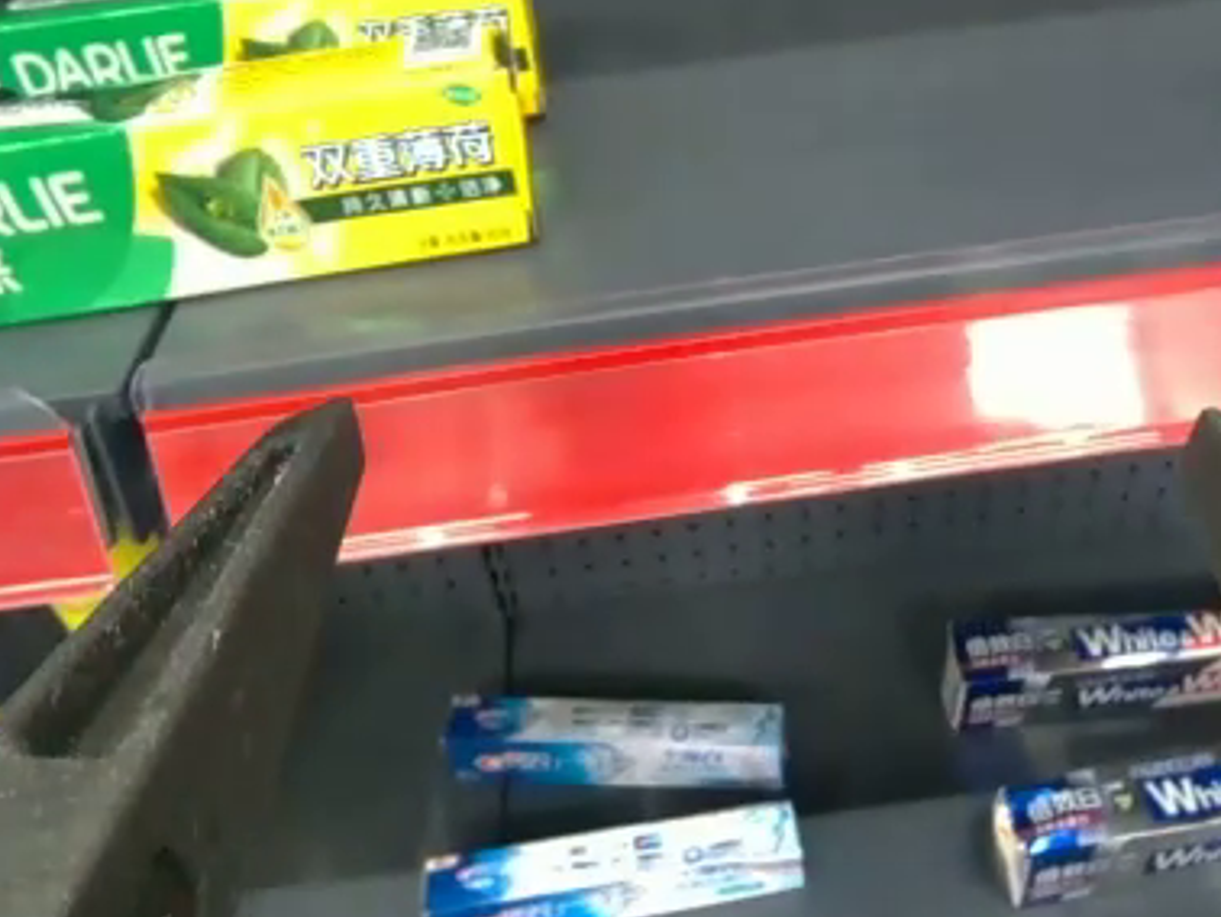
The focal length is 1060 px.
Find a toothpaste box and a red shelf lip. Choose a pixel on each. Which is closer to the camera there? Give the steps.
Toothpaste box: pixel (657, 870), depth ~ 58.9 cm
Red shelf lip: pixel (993, 379), depth ~ 24.9 cm
Depths: 24.9 < 58.9
Answer: red shelf lip
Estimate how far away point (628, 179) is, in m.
0.30
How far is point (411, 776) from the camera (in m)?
0.68
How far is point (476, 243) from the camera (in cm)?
28.0
